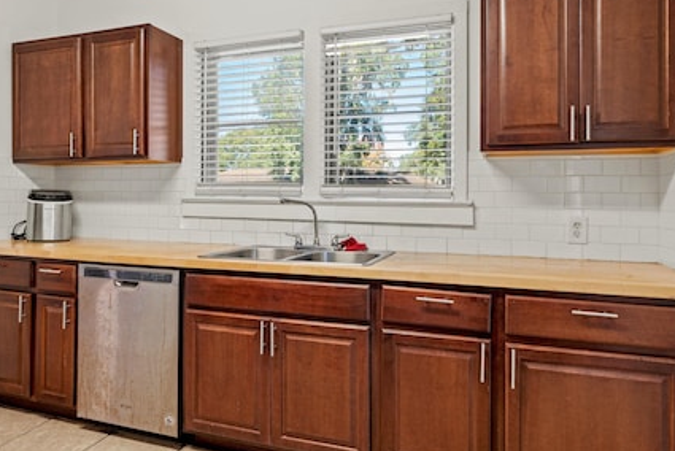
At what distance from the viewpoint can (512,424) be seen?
1915 millimetres

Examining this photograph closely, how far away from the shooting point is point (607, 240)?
7.85 ft

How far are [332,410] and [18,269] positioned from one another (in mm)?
1928

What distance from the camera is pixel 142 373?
97.3 inches

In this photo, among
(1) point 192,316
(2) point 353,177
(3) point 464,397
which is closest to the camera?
(3) point 464,397

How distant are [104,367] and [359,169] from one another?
1708 mm

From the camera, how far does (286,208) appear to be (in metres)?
2.95

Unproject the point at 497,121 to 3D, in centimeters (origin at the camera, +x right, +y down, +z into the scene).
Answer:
(71, -46, 220)

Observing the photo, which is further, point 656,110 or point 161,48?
point 161,48

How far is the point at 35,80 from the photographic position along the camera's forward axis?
124 inches

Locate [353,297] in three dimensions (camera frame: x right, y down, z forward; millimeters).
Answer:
(67, 303, 2102)

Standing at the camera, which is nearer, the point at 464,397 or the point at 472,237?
the point at 464,397

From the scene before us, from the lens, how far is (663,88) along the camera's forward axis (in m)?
1.96

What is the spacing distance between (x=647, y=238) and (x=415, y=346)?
1.24m

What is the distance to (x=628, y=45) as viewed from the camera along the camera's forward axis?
200 cm

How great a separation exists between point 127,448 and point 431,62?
2497mm

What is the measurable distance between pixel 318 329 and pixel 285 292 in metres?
0.22

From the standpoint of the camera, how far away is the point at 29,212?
3.15m

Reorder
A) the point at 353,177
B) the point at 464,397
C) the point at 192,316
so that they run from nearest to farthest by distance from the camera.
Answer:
1. the point at 464,397
2. the point at 192,316
3. the point at 353,177

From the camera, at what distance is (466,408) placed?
1967 mm

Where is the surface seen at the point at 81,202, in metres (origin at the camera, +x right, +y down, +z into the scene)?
(-1.80, -0.16, 3.50)

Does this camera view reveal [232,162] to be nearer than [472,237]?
No

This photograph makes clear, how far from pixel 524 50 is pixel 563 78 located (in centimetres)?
20
